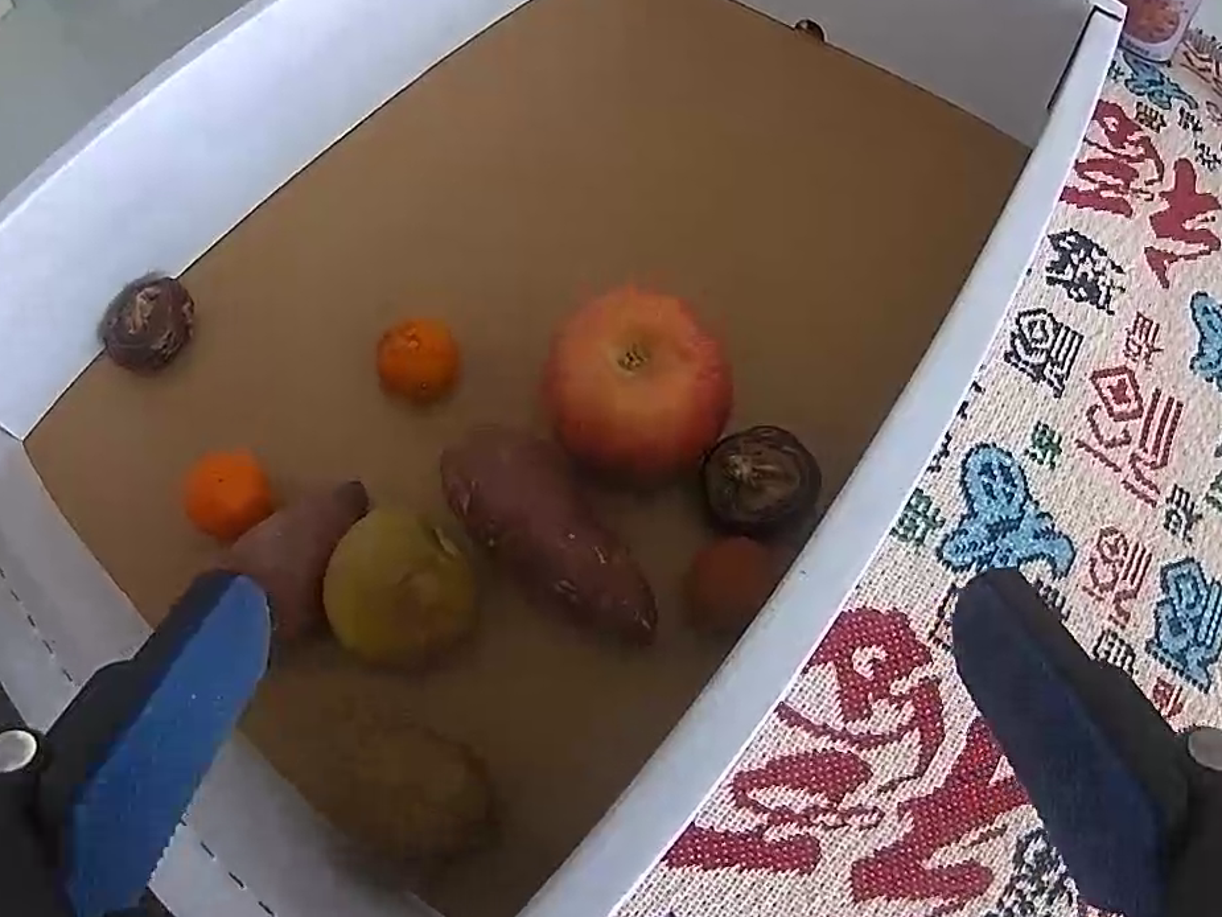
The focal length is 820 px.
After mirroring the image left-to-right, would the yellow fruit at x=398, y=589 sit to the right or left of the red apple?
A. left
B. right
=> B
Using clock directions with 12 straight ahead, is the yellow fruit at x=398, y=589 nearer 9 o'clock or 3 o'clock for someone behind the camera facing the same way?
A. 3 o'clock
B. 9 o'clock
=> B
